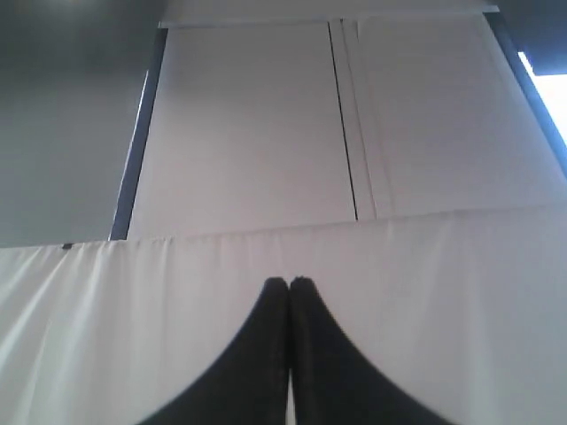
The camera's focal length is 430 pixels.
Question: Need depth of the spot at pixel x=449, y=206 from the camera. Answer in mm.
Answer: 469 millimeters

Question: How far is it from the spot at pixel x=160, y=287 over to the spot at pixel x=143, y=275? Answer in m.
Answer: 0.023 meters

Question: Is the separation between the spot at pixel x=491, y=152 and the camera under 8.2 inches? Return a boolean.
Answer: False

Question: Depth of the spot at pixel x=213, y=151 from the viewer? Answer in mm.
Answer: 525 millimeters

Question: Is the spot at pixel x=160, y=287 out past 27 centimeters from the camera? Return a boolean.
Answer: True

